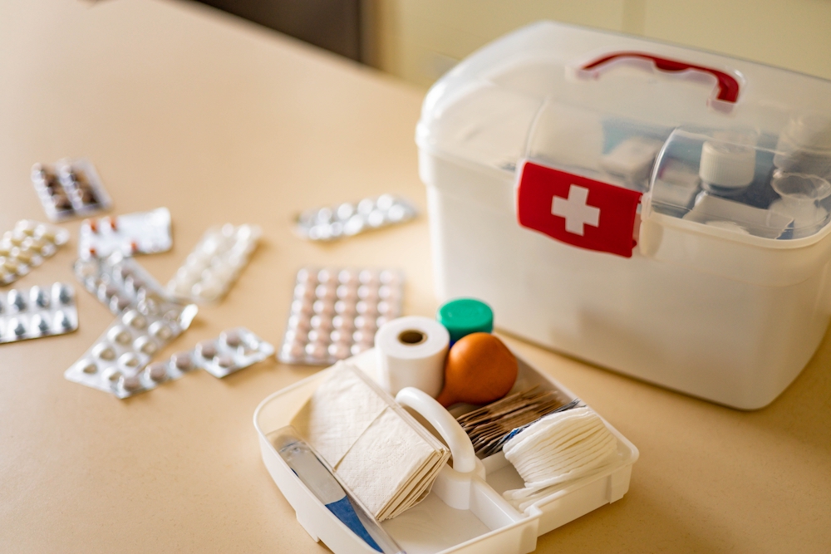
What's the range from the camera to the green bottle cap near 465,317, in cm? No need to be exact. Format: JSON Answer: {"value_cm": 87}
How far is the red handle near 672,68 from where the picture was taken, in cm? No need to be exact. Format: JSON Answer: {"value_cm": 87}
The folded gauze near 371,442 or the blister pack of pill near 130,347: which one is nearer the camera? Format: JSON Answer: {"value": "folded gauze"}
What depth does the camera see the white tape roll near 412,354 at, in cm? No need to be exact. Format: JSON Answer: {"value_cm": 83}
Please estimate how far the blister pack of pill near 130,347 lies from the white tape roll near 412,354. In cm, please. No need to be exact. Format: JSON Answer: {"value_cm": 25}
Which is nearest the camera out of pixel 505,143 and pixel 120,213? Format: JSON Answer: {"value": "pixel 505,143"}
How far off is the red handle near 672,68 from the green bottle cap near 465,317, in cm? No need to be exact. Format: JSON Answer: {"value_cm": 23}
